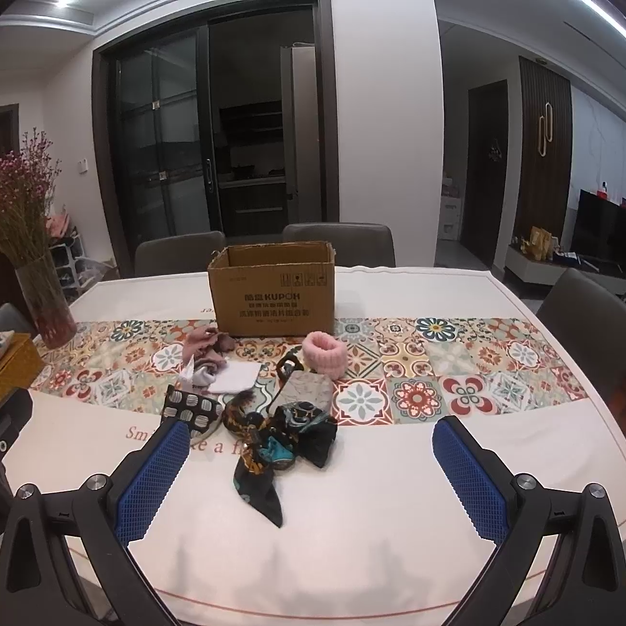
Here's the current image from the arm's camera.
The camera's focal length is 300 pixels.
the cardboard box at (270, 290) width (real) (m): 0.228
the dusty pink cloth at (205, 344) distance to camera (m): 0.518
